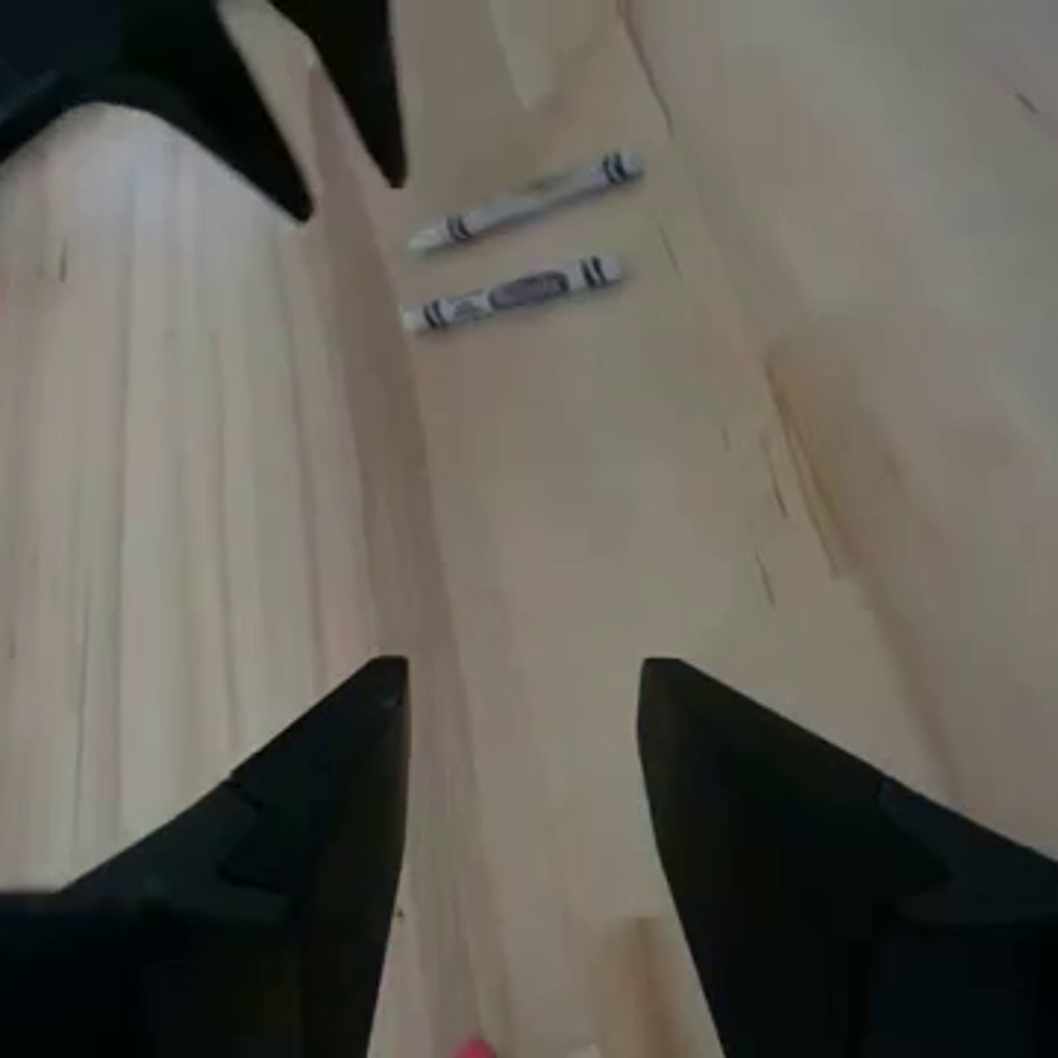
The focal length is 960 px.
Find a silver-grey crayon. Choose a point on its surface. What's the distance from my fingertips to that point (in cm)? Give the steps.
Where the fingertips would meet: pixel (544, 704), depth ≈ 11.0 cm
Silver-grey crayon: pixel (615, 171), depth ≈ 32.0 cm
Forward = object depth - fingertip depth = 32.0 - 11.0 = 21.0 cm
Right of the fingertips ≈ 4.4 cm
Down from the fingertips ≈ -14.2 cm
Total distance = √(forward² + right² + down²) = √(21.0² + 4.4² + (-14.2)²) = 25.7 cm
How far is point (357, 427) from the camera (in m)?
0.344
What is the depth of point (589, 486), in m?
0.284
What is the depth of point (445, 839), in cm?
26.6
